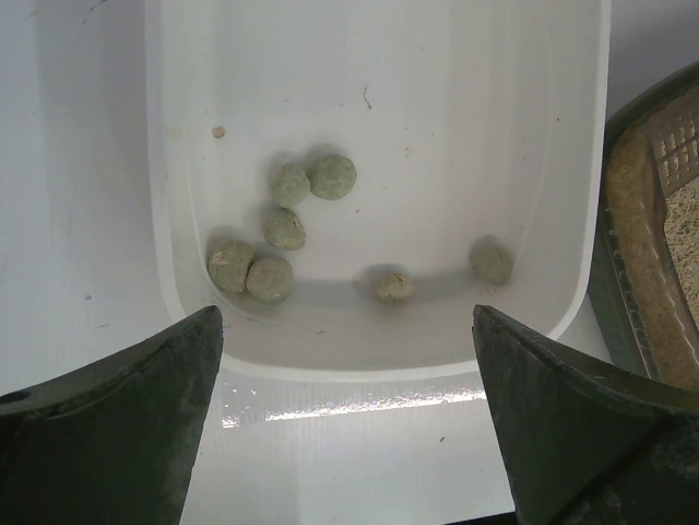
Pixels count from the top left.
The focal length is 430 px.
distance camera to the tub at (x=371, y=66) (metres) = 0.32
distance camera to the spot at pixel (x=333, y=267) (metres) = 0.32
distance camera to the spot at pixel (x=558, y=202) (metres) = 0.31
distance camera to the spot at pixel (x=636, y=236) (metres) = 0.30
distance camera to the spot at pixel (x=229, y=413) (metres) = 0.32
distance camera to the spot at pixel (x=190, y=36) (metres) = 0.28
